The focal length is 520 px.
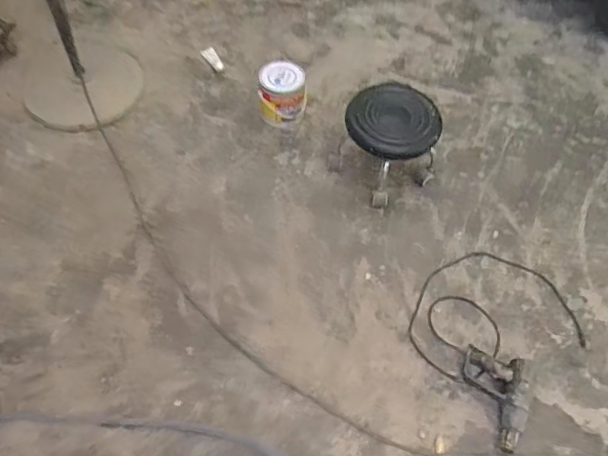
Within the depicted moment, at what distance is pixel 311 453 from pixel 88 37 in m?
1.620

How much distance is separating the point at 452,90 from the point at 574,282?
2.620 feet

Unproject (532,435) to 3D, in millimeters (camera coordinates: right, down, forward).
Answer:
(565, 511, 1279)

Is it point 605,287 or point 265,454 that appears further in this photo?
point 605,287

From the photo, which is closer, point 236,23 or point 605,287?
point 605,287

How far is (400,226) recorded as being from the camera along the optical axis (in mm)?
1601

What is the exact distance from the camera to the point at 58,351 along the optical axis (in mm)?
1368

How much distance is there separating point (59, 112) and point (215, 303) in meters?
0.876

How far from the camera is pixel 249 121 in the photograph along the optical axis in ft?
5.833

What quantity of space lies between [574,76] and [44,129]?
189.5cm

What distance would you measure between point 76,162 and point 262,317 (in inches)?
31.17

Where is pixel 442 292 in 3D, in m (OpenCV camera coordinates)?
(0.397, 0.185, 1.489)

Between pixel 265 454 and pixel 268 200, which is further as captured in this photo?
pixel 268 200

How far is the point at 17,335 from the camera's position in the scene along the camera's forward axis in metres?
1.387

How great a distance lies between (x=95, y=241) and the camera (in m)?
1.567

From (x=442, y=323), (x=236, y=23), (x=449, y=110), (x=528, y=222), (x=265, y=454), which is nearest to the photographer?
(x=265, y=454)

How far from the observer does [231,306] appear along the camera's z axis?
1.510 metres

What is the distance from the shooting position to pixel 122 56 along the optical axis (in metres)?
1.906

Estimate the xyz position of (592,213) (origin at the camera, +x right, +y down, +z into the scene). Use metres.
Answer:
(0.912, -0.047, 1.639)

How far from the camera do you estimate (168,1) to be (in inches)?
84.15

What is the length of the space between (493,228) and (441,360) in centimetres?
46.8

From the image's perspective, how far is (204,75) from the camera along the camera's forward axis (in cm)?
187.7

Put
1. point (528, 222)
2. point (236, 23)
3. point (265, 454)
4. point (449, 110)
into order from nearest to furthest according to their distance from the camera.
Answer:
point (265, 454) → point (528, 222) → point (449, 110) → point (236, 23)
